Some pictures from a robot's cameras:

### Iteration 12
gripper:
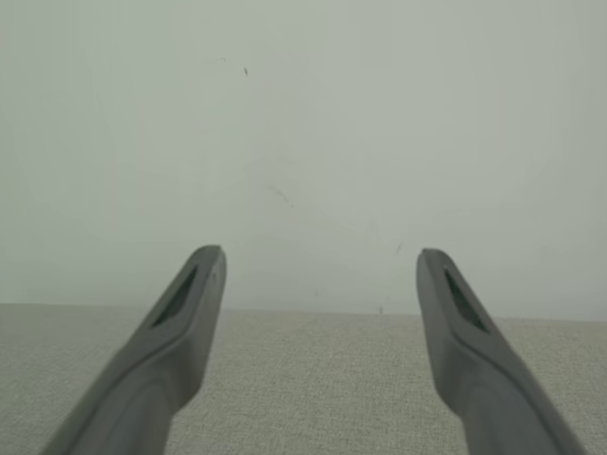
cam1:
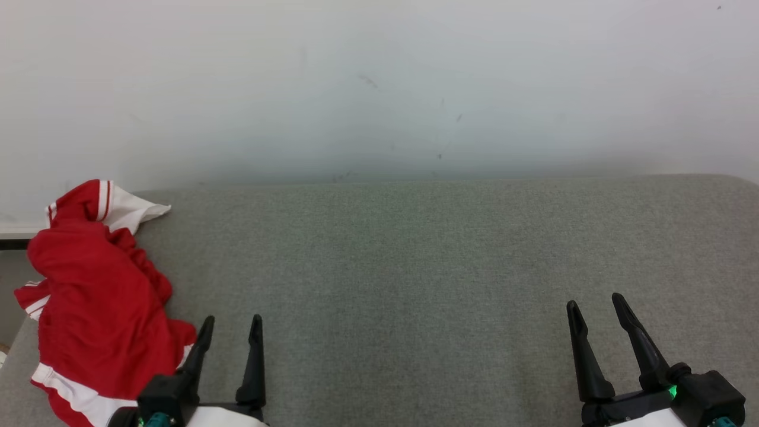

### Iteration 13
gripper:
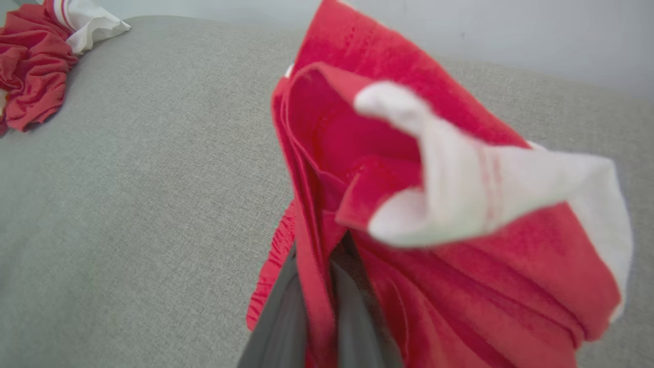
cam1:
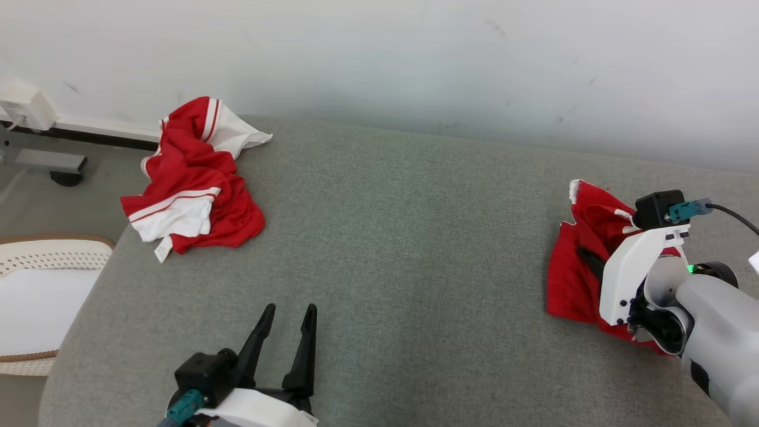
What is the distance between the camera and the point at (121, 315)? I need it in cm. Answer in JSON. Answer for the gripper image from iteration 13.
{"answer_cm": 16.6}
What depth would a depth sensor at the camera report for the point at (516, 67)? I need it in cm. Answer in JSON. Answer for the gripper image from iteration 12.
{"answer_cm": 51.4}
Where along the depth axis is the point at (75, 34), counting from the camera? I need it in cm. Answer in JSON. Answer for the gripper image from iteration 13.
{"answer_cm": 33.3}
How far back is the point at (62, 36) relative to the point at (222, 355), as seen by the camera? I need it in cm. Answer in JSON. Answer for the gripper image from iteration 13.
{"answer_cm": 17.8}
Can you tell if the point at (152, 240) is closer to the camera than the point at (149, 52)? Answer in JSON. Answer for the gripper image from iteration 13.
{"answer": true}
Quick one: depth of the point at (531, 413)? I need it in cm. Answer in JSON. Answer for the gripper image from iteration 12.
{"answer_cm": 6.8}
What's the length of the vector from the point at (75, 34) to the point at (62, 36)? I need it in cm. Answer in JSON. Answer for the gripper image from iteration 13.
{"answer_cm": 1.5}
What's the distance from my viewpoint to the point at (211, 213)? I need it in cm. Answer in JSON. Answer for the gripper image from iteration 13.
{"answer_cm": 18.3}
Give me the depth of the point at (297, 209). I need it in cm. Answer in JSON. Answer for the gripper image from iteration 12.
{"answer_cm": 64.8}
